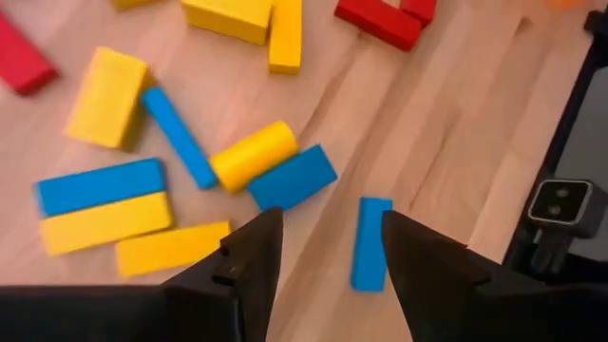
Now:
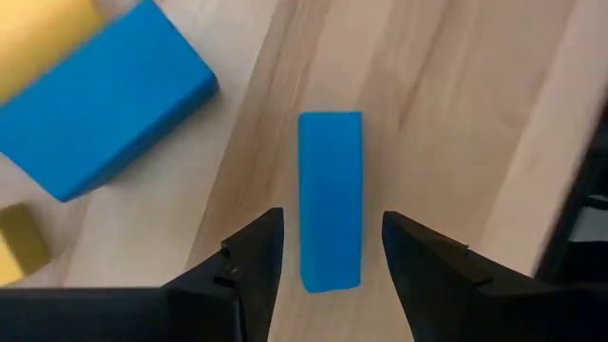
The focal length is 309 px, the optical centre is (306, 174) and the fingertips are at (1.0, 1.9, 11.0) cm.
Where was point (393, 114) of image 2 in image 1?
[406, 204]
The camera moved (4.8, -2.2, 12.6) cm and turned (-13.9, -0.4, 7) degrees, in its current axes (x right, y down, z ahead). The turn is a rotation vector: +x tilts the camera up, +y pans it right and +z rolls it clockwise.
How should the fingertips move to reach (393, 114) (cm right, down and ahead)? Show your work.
Match in image 1: (406, 204)
Lens distortion: small, but the point shifts too little to triangulate reliably
Estimated depth ~ 14.1 cm
Right of the camera = (x - centre x) * depth / focal length = (393 - 306) * 14.1 / 309 = 4.0 cm
Down from the camera = (y - centre y) * depth / focal length = (114 - 174) * 14.1 / 309 = -2.7 cm
Offset = (right, down, depth) - fingertips = (4.0, -2.7, 14.1) - (1.0, 1.9, 11.0) = (3.0, -4.6, 3.1) cm
Between the fingers? no
